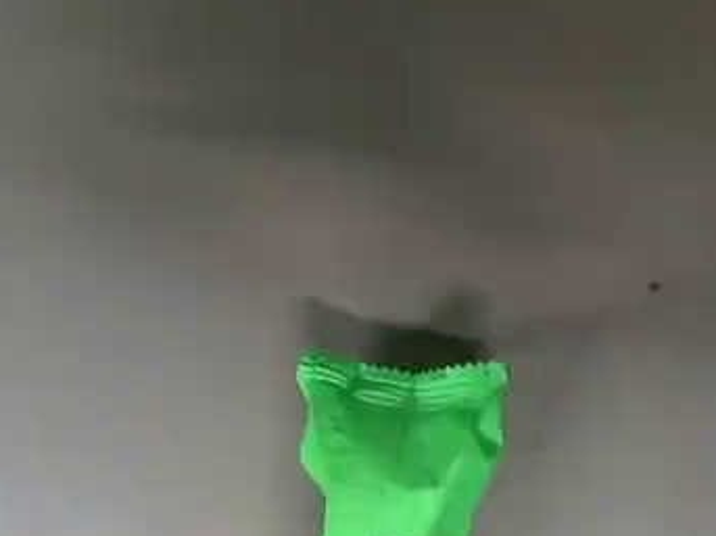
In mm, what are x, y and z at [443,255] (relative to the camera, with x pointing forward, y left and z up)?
(229, -24, 3)

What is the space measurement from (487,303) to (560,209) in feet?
0.11

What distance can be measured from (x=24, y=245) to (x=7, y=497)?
8.0cm

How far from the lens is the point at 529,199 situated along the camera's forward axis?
0.737ft

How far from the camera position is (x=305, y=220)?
0.24 meters

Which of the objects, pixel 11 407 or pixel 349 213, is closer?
pixel 349 213

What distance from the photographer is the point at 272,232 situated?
0.787ft

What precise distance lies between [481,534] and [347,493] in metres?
0.06

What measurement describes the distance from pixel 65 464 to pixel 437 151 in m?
0.15

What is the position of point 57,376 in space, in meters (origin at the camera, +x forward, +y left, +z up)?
(0.253, 0.093, -0.034)

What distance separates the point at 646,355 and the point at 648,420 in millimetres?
18

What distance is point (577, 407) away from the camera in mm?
220

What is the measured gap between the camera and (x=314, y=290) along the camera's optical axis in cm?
23.7

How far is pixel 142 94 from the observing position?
0.818ft

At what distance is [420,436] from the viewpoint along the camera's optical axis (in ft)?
0.60

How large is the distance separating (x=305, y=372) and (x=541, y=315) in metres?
0.07

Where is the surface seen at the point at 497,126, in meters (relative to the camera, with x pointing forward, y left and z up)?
(0.227, -0.039, 0.039)

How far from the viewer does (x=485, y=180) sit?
0.746 ft

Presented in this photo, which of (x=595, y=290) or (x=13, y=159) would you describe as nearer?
(x=595, y=290)

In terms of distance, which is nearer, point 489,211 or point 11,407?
point 489,211

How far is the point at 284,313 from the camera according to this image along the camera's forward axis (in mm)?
238
